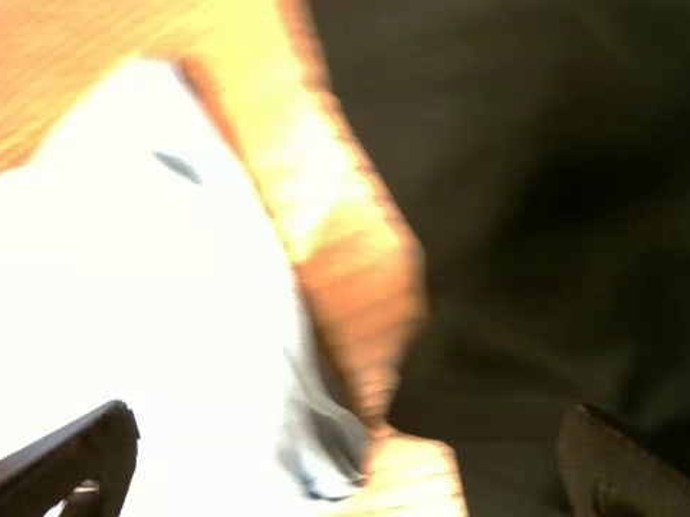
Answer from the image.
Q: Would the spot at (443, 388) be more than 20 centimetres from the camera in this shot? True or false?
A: False
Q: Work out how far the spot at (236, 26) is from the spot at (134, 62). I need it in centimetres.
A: Looks like 3.9 centimetres.
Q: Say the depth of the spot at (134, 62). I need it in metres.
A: 0.153 metres or so.
